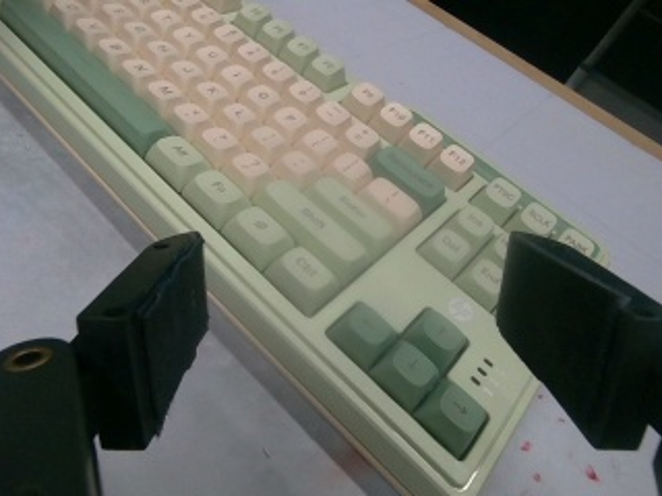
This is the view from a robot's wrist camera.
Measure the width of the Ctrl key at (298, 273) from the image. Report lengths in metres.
0.022 m.
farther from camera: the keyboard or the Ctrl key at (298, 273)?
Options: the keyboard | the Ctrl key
the keyboard
